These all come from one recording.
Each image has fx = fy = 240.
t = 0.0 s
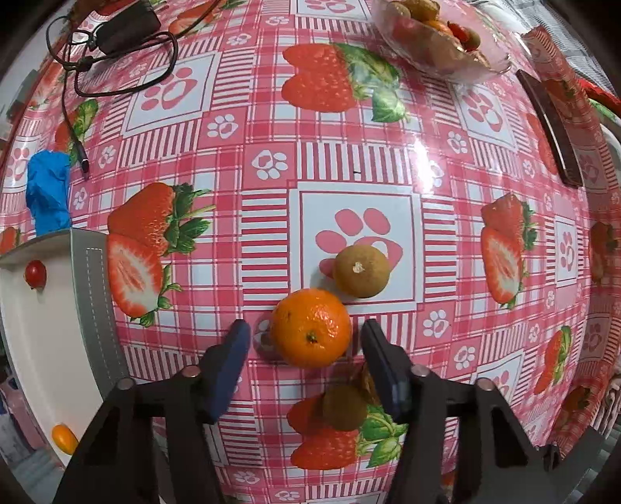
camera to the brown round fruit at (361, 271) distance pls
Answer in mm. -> 103
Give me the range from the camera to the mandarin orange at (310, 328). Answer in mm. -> 97
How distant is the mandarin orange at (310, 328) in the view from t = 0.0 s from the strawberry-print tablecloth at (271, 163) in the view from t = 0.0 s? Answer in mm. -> 90
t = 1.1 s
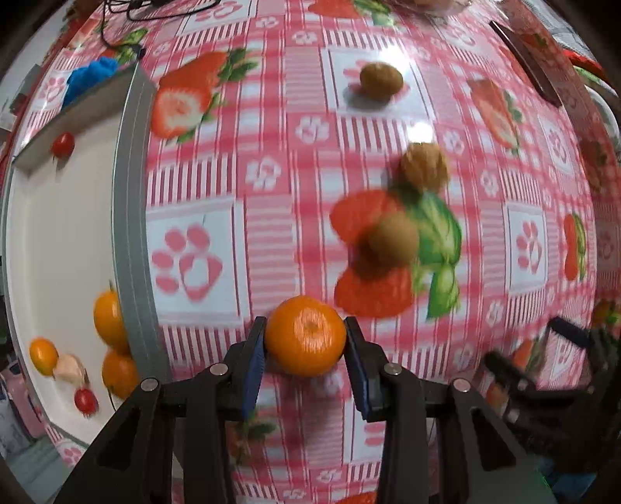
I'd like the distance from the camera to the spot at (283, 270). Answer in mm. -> 123
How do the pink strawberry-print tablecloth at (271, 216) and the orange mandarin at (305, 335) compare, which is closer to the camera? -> orange mandarin
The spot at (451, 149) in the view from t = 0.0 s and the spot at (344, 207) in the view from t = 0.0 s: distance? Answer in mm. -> 94
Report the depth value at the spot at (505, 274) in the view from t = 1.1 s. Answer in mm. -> 128
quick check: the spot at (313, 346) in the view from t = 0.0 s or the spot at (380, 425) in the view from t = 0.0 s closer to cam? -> spot at (313, 346) in the view from t = 0.0 s
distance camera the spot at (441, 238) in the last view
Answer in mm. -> 126
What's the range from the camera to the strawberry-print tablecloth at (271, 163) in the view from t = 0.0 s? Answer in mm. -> 124
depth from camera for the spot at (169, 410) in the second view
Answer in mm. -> 63
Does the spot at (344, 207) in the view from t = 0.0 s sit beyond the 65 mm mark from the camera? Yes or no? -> yes
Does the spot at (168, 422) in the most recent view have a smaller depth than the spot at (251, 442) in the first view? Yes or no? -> yes
